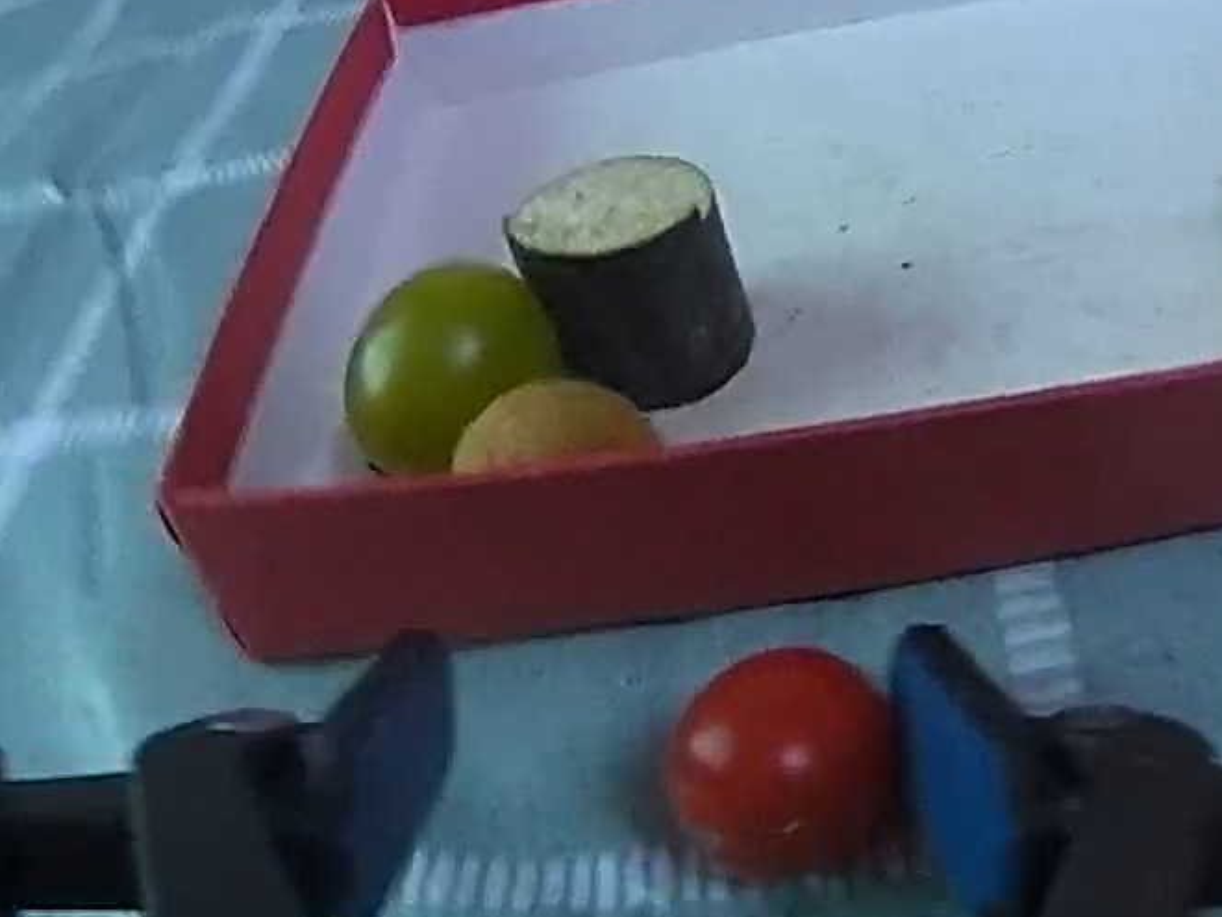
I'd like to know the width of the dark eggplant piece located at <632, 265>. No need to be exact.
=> ~29 mm
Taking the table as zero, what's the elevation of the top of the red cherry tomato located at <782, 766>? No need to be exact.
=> ~21 mm
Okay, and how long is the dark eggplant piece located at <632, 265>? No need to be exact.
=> ~43 mm
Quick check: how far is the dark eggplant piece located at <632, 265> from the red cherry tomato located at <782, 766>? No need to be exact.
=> ~88 mm
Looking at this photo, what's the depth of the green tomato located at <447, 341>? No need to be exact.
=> ~198 mm
